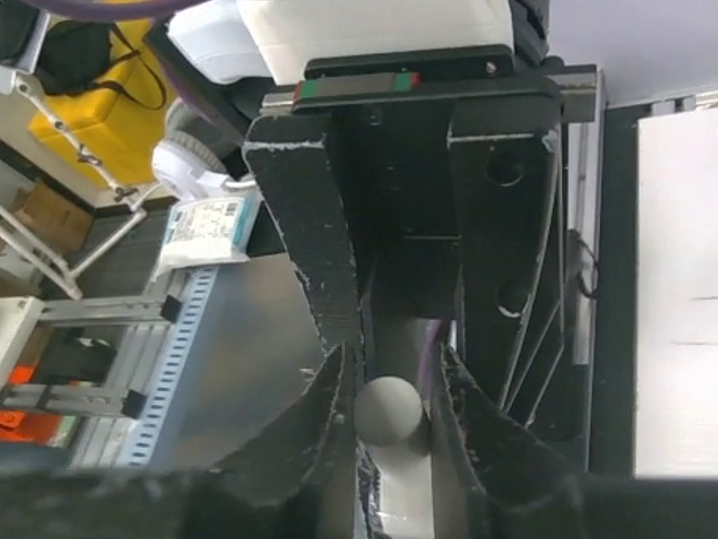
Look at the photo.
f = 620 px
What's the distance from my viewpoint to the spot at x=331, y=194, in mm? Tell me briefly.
Along the camera's viewing axis, the spot at x=331, y=194 is 142 millimeters out.
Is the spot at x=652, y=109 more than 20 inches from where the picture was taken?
Yes
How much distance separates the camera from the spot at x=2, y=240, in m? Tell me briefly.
The depth of the spot at x=2, y=240 is 2.491 meters.
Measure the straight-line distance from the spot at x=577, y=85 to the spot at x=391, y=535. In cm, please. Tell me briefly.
The spot at x=577, y=85 and the spot at x=391, y=535 are 11.9 centimeters apart.
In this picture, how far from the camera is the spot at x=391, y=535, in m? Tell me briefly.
In this image, the depth of the spot at x=391, y=535 is roughly 0.159 meters.
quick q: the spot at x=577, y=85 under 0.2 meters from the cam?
Yes
